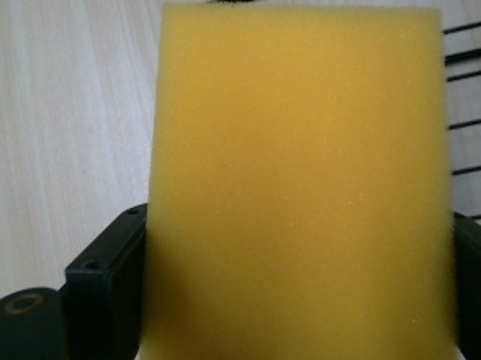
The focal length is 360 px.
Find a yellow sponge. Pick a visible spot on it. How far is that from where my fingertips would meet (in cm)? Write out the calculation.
Where the fingertips would meet: pixel (281, 216), depth ≈ 11.2 cm
Yellow sponge: pixel (300, 297), depth ≈ 6.6 cm
Forward = object depth - fingertip depth = 6.6 - 11.2 = -4.6 cm
Right of the fingertips ≈ 0.0 cm
Down from the fingertips ≈ 1.2 cm
Total distance = √(forward² + right² + down²) = √((-4.6)² + 0.0² + 1.2²) = 4.8 cm
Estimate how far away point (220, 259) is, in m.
0.067
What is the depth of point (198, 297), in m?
0.067
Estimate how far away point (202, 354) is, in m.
0.067
